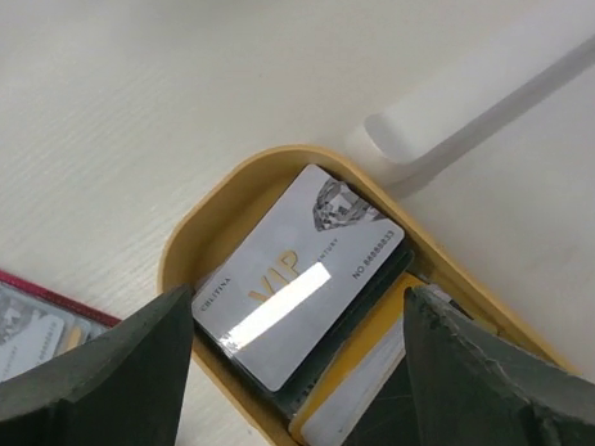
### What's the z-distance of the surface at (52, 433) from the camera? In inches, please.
2.6in.

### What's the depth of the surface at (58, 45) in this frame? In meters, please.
0.319m.

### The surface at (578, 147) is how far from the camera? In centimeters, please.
25.5cm.

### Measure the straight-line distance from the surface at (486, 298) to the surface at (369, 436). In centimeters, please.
7.2cm.

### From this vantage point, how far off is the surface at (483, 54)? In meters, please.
0.253m.

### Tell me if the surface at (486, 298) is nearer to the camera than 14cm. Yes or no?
No.

